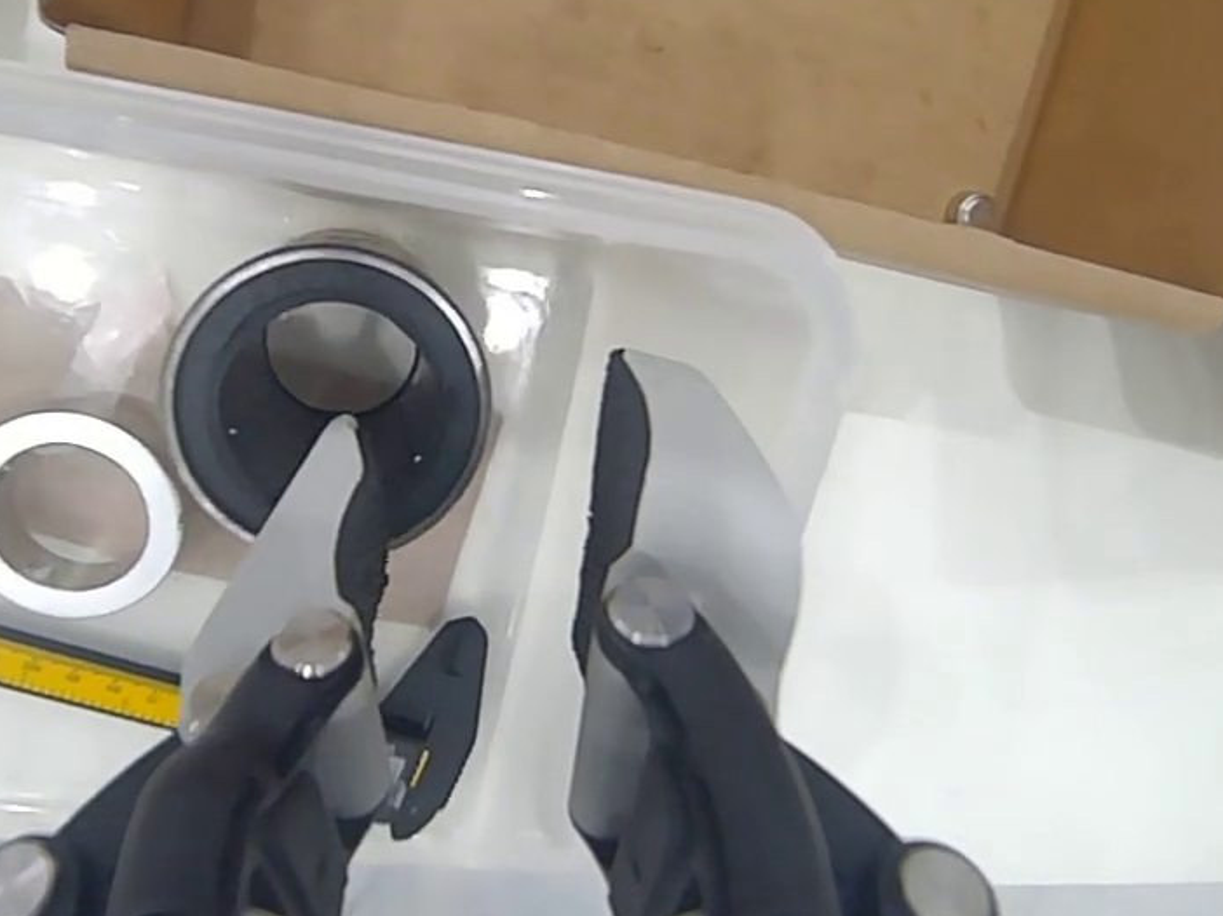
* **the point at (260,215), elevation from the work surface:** 0 mm
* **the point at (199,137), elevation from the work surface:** 94 mm
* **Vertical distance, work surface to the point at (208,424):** 75 mm
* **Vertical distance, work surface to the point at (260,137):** 94 mm
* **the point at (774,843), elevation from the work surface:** 148 mm
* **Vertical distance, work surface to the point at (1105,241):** 35 mm
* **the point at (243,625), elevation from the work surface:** 114 mm
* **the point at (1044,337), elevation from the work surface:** 0 mm
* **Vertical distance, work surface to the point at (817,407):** 94 mm
